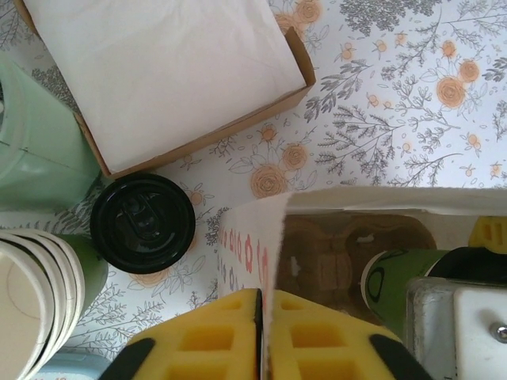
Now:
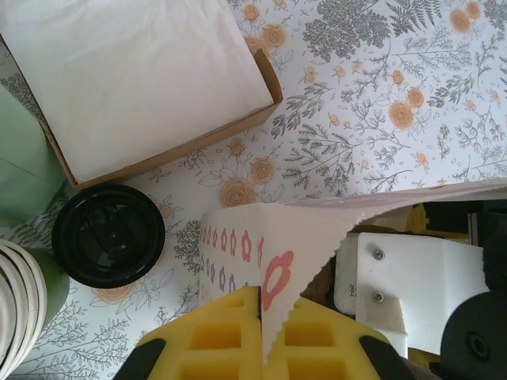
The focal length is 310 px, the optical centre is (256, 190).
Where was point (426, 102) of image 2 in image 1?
[482, 76]
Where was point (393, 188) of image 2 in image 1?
[437, 174]
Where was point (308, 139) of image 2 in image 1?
[344, 122]
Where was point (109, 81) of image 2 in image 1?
[138, 69]
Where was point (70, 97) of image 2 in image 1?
[101, 88]
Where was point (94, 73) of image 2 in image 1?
[124, 62]
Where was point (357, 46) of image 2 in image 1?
[402, 15]
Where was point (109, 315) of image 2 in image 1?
[145, 298]
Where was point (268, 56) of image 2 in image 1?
[302, 34]
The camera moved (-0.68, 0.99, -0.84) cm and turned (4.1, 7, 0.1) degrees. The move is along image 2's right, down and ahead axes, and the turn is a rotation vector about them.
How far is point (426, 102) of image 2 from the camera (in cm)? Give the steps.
Same point in image 1: (482, 76)
Lens distortion: small
With the camera's turn undone = (482, 76) rotated by (-4.1, -7, -0.1) degrees = (424, 108)
Parallax in y = 108 - 102 = 6 px, too small to triangulate
Estimated depth: about 44.2 cm
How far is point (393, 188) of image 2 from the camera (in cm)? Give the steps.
Same point in image 1: (437, 174)
Lens distortion: small
With the camera's turn undone = (437, 174) rotated by (-4.1, -7, -0.1) degrees = (389, 196)
Parallax in y = 196 - 188 = 8 px, too small to triangulate
Estimated depth: about 40.2 cm
